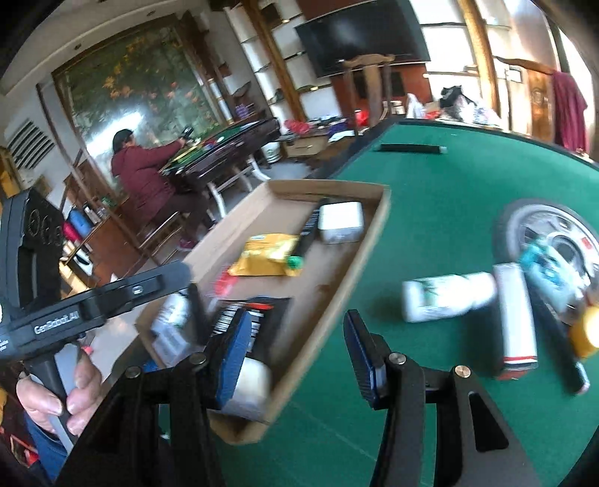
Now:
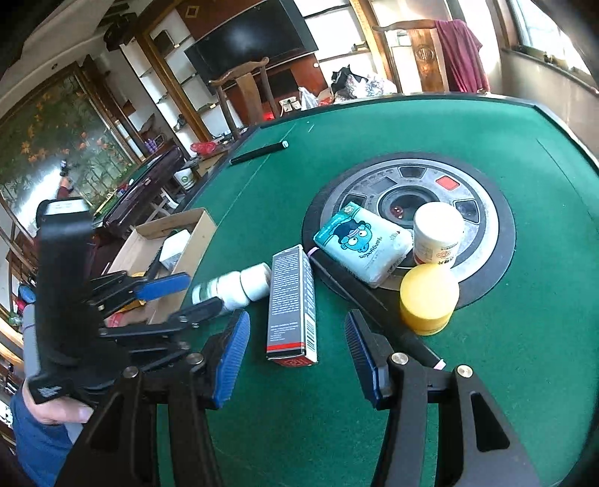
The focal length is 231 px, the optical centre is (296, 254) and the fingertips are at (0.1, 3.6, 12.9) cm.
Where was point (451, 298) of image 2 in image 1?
out of view
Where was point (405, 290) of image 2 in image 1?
[586, 325]
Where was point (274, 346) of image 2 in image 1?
[516, 357]
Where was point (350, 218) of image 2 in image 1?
[544, 252]
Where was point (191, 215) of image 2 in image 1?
[368, 188]
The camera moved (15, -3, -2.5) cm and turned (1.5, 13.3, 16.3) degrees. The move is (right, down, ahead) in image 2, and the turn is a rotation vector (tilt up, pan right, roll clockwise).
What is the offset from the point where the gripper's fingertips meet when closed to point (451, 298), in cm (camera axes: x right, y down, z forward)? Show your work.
Match in image 1: out of view, so can't triangulate
Depth ≈ 11.2 cm
Right of the camera ≈ 9.1 cm
Down from the camera ≈ 2.6 cm
Offset = (right, down, depth) - fingertips = (9.1, 2.6, 11.2) - (0.1, 3.6, 12.9) = (9.0, -1.0, -1.7) cm
Between the fingers? no
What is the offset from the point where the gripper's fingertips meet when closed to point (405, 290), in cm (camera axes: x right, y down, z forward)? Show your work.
Match in image 1: (586, 325)
Lens distortion: too large to triangulate
Depth ≈ 13.0 cm
Right of the camera ≈ 6.7 cm
Down from the camera ≈ 2.2 cm
Offset = (right, down, depth) - fingertips = (6.7, 2.2, 13.0) - (0.1, 3.6, 12.9) = (6.6, -1.4, 0.1) cm
Between the fingers? no
